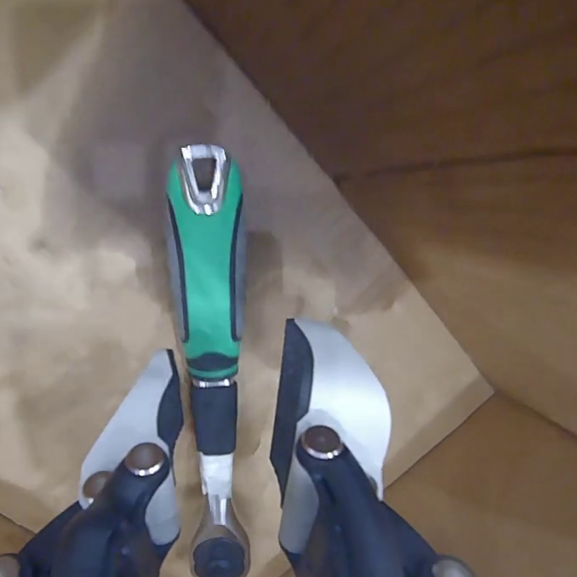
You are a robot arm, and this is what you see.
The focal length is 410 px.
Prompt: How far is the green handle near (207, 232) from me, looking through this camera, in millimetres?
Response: Roughly 143 millimetres from the viewpoint.

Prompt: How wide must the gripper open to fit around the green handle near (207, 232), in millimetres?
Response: It measures about 27 millimetres.

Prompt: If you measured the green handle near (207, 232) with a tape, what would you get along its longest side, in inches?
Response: It's about 3.4 inches long.

